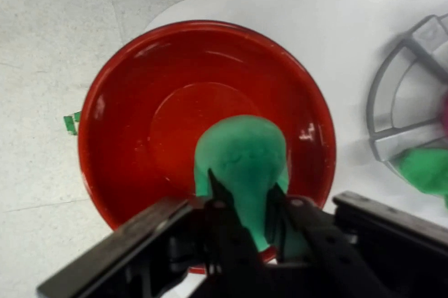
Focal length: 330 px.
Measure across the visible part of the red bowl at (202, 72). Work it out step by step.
Actual size: about 15.1 cm
Edges: (78, 133), (326, 106)
Apparent size = sqrt((326 - 78)^2 + (133 - 106)^2) = 249 px
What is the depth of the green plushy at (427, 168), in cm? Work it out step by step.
Actual size: about 2.8 cm
Edges: (420, 191), (434, 148)
Apparent size = sqrt((434 - 420)^2 + (191 - 148)^2) = 45 px
Depth = focal length * actual size / apparent size = 330 * 2.8 / 45 = 20.5 cm
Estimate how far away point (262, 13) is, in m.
0.238
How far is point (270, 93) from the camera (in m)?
0.205
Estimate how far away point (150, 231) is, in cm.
10.9
